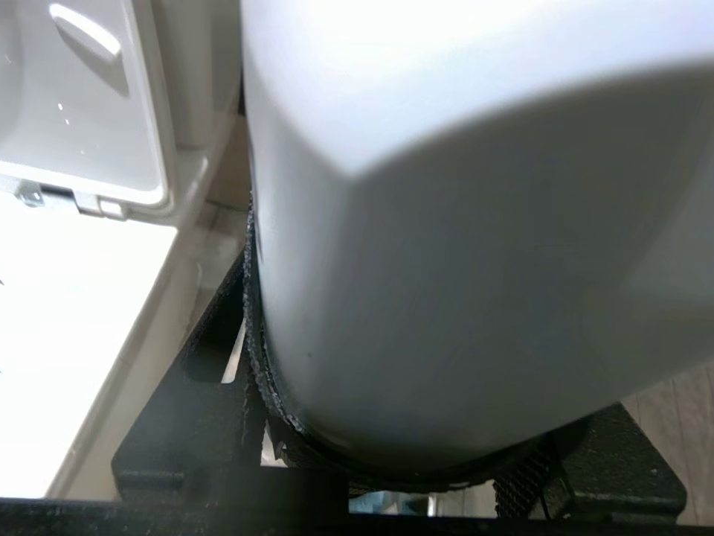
Which has the larger depth value, the spot at pixel (37,135) or the spot at pixel (34,217)?
Options: the spot at pixel (34,217) | the spot at pixel (37,135)
Answer:
the spot at pixel (34,217)
The spot at pixel (35,95) — depth?
Options: 16.0cm | 23.4cm | 34.2cm
Answer:
34.2cm
The spot at pixel (141,152) closer than 16cm to the lens?
Options: Yes | No
Answer:
No
